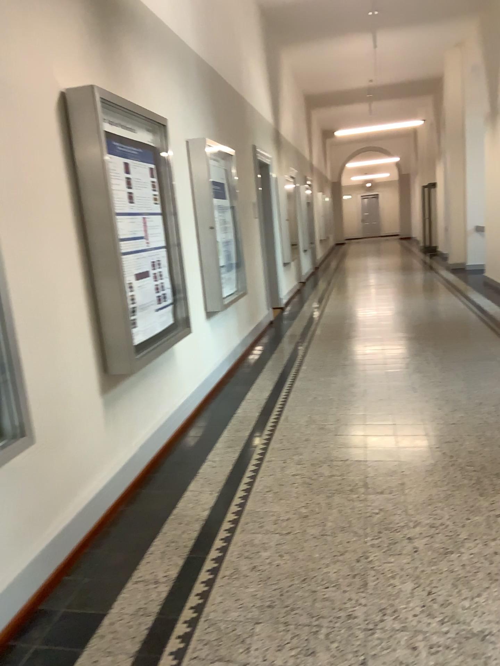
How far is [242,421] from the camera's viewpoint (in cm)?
416

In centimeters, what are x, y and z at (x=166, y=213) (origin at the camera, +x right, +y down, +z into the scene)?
(-59, -82, 388)

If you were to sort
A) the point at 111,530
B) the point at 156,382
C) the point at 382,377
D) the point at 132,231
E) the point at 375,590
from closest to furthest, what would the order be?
the point at 375,590, the point at 111,530, the point at 132,231, the point at 156,382, the point at 382,377

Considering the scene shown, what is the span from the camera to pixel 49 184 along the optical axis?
2.61 m

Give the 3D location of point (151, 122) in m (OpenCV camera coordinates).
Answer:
(-0.66, -1.37, 3.65)

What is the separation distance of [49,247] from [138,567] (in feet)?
4.96

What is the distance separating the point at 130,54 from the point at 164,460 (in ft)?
8.69

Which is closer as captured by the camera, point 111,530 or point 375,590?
point 375,590

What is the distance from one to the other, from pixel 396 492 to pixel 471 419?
3.81ft

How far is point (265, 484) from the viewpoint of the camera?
10.3 feet

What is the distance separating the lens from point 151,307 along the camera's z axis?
140 inches

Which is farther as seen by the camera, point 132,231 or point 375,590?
point 132,231

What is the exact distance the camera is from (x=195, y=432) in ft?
13.4

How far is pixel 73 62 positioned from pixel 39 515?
7.31 feet

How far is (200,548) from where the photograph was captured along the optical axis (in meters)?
2.57

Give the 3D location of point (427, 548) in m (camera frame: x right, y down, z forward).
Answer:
(0.77, 0.96, 2.44)

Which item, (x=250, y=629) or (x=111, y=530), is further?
(x=111, y=530)

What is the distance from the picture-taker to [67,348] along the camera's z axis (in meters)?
2.68

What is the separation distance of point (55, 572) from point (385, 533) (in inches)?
58.8

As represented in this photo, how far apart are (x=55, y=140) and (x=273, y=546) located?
7.13 ft

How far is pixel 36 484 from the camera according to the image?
238cm

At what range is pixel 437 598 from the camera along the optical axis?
83.7 inches

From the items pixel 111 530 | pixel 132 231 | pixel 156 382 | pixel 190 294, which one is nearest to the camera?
pixel 111 530
